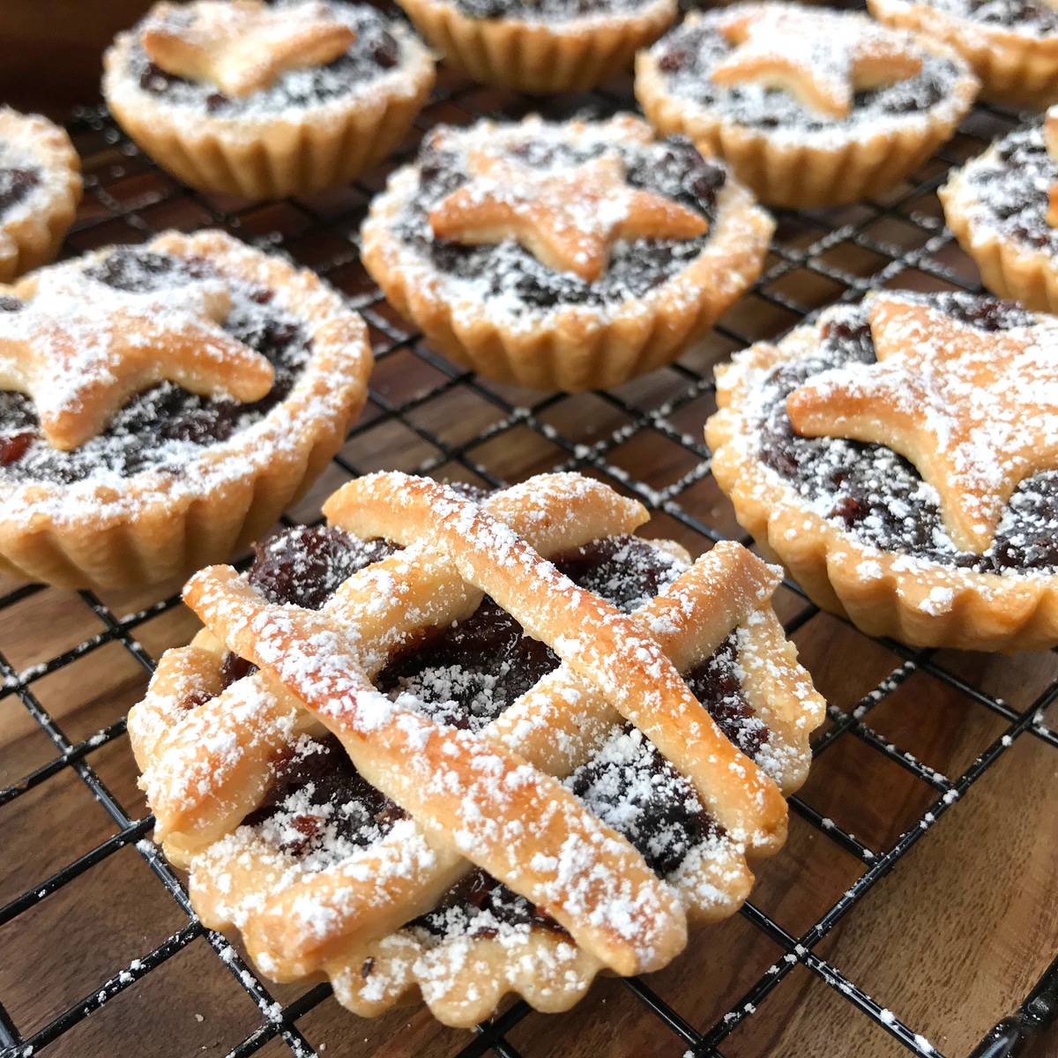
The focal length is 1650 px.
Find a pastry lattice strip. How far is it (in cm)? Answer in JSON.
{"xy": [519, 730], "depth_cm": 17.1}
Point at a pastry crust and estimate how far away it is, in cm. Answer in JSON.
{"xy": [531, 733], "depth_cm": 17.1}
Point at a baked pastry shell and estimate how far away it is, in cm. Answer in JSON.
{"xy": [483, 957], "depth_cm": 16.4}
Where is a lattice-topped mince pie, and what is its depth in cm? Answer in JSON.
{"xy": [473, 742], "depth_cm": 16.7}
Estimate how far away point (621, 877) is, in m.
0.162
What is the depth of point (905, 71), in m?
0.294
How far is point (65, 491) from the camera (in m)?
0.210
